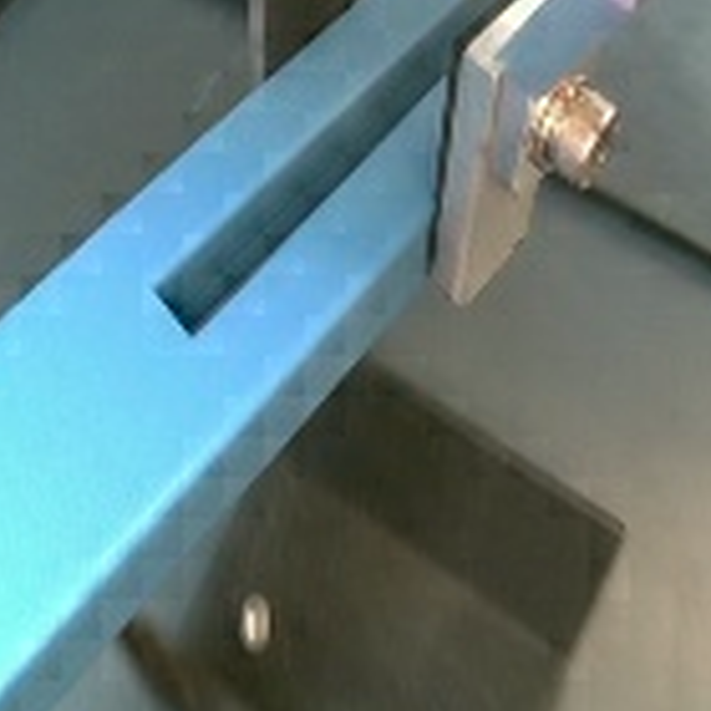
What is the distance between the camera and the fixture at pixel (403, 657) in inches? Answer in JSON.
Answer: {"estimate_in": 10.6}
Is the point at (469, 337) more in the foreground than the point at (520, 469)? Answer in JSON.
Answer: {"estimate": false}
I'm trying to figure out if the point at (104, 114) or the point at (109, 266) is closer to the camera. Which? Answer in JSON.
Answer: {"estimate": "point at (109, 266)"}
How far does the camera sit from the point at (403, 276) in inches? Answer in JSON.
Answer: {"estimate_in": 5.7}
